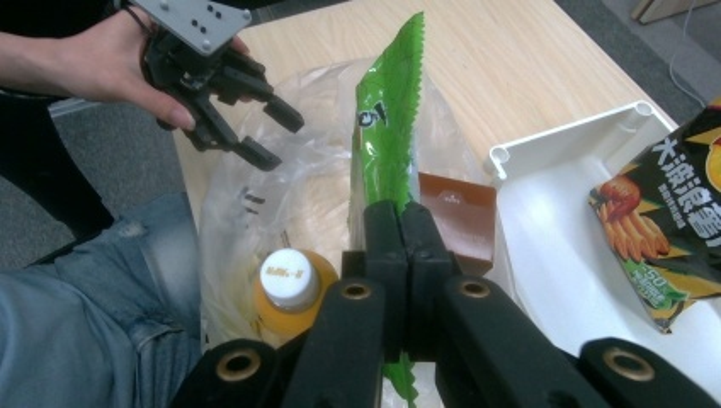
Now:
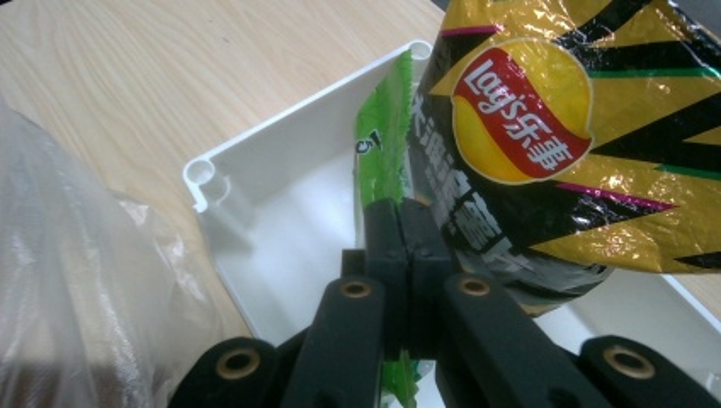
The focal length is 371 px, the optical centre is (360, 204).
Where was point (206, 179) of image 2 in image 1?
[505, 160]
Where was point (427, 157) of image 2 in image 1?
[666, 178]
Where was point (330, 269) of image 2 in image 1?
[539, 242]
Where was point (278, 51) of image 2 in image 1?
[503, 83]
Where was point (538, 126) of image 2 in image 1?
out of view
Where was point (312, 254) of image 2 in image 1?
[527, 229]
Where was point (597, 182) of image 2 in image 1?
out of view
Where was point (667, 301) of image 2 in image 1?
out of view
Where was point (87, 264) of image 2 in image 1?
hidden
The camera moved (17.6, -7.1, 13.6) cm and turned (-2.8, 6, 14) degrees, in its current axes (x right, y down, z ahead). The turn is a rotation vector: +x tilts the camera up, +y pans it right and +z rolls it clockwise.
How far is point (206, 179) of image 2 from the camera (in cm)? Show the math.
In image 1: (505, 160)
Lens distortion: small
Without the rotation = (505, 160) rotated by (2.8, -6, -14) degrees = (447, 115)
Disparity in x = 447 - 206 = 241 px
Pixels from centre = 447 - 360 = 87 px
Depth = (focal length * move right - pixels from centre * move ahead) / disparity = (371 * 17.6 - 87 * 13.6) / 241 = (6529.6 - 1183.2) / 241 = 5346.4 / 241 = 22.2 cm
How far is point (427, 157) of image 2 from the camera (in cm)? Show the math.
In image 1: (666, 178)
Lens distortion: small
Without the rotation = (666, 178) rotated by (2.8, -6, -14) degrees = (592, 98)
Disparity in x = 592 - 427 = 165 px
Pixels from centre = 592 - 360 = 232 px
Depth = (focal length * move right - pixels from centre * move ahead) / disparity = (371 * 17.6 - 232 * 13.6) / 165 = (6529.6 - 3155.2) / 165 = 3374.4 / 165 = 20.5 cm
